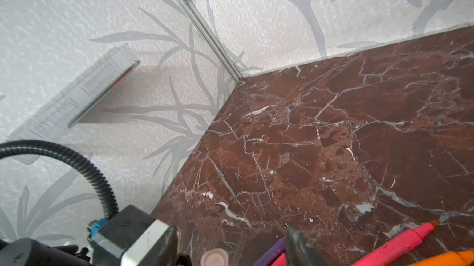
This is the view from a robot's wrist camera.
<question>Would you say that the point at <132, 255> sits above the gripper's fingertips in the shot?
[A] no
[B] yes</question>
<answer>[A] no</answer>
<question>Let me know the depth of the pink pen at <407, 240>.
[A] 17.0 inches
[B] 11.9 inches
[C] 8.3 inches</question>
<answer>[C] 8.3 inches</answer>
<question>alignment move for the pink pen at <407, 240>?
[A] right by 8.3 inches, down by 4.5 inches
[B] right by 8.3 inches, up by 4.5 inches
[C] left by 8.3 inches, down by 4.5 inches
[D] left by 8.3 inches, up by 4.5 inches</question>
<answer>[A] right by 8.3 inches, down by 4.5 inches</answer>
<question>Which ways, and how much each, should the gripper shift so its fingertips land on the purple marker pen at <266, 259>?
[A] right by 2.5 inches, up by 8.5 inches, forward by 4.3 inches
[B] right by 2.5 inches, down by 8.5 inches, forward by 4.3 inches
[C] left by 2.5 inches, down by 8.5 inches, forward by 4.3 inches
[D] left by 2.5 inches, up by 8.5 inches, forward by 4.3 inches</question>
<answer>[B] right by 2.5 inches, down by 8.5 inches, forward by 4.3 inches</answer>
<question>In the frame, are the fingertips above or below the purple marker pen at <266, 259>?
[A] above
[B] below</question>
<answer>[A] above</answer>
